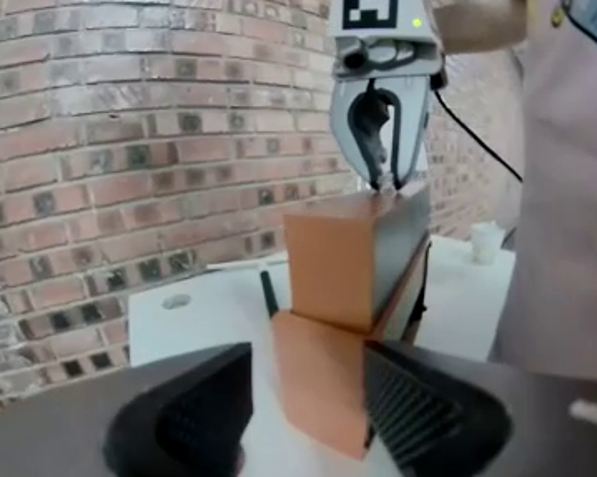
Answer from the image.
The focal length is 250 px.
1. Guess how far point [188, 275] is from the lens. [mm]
527 millimetres
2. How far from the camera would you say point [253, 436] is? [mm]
191 millimetres
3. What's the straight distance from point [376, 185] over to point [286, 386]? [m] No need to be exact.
0.19 metres
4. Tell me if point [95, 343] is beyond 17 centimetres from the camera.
yes
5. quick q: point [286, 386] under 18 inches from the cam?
yes
